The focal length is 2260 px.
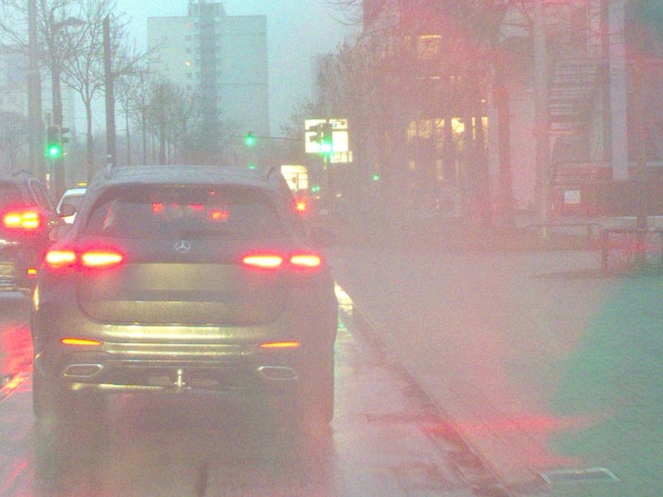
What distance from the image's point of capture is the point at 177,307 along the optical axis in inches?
507

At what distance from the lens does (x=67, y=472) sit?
1273 cm

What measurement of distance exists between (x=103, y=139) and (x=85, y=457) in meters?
1.81

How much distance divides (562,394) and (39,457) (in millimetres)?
4390

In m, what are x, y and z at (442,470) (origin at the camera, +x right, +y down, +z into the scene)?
(0.63, 1.25, 12.81)

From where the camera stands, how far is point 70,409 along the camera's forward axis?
12831 millimetres

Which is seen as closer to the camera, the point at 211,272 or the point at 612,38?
the point at 211,272

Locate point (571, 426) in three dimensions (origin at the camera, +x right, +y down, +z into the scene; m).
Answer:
(1.46, 1.07, 13.82)

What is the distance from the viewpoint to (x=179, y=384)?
1284cm

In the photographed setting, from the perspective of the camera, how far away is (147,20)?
12.9 meters

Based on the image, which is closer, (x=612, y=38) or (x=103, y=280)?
(x=103, y=280)

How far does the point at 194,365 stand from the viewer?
1290 cm

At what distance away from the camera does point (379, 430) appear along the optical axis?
12.9 metres

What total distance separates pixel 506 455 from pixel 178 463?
1.86m

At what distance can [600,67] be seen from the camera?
5108cm

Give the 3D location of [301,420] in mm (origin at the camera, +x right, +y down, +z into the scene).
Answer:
(-171, 978, 12887)

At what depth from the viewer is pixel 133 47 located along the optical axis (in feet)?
42.1

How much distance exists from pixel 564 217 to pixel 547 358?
29753mm

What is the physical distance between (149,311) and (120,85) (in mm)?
1300

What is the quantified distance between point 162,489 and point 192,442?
32 cm

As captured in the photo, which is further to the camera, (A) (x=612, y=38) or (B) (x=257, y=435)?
(A) (x=612, y=38)
